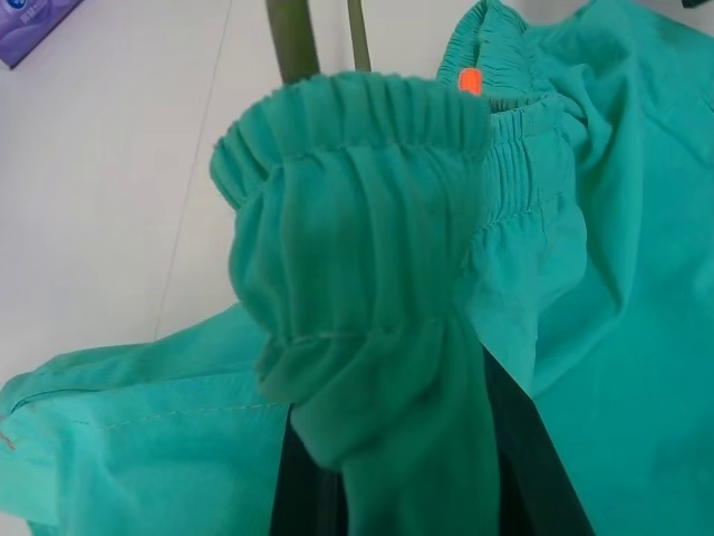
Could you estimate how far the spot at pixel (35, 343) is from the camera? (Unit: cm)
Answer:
The camera is 26.1 cm from the spot at pixel (35, 343).
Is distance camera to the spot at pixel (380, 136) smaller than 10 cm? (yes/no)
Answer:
yes
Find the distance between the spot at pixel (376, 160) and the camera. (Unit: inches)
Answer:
Maybe 2.4 in.
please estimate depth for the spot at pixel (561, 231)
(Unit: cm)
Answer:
That's 13.1 cm.
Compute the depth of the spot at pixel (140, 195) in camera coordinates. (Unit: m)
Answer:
About 0.294 m.
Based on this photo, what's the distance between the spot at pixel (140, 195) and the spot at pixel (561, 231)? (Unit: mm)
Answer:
Estimated: 268 mm.
